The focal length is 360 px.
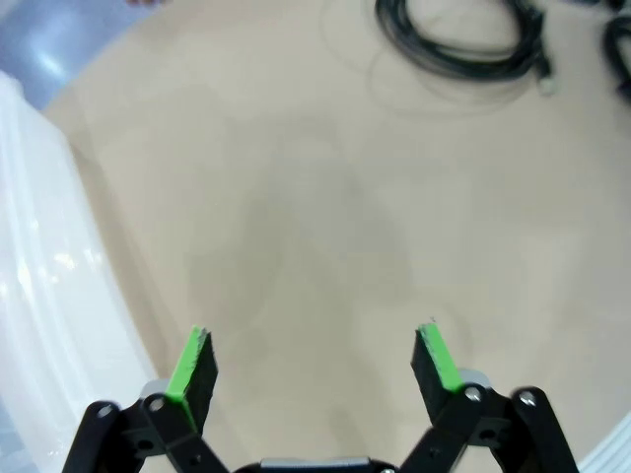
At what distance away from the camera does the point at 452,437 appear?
0.253 ft

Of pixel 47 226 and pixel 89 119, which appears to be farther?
pixel 89 119

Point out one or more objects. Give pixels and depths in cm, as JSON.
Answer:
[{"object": "white container", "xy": [30, 295], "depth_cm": 15.0}]

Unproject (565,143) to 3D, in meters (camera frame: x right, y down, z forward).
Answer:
(0.212, -0.085, 0.241)

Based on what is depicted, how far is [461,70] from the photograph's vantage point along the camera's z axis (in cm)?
25.0

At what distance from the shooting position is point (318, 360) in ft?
0.804

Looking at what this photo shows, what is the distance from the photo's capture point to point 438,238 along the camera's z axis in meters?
0.246

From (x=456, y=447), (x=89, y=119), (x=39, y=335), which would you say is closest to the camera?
(x=456, y=447)

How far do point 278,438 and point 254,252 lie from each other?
14.1cm

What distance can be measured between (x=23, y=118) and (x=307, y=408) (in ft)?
1.037

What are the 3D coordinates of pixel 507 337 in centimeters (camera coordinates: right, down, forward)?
(14.3, 6.9, 23.2)

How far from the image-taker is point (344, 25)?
0.272m

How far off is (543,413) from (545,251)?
0.647 feet

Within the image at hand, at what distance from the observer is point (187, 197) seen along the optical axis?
26.9 centimetres

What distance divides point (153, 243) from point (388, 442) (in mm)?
239

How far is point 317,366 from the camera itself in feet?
0.803

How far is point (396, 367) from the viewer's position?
0.239 m

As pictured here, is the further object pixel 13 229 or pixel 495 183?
pixel 495 183
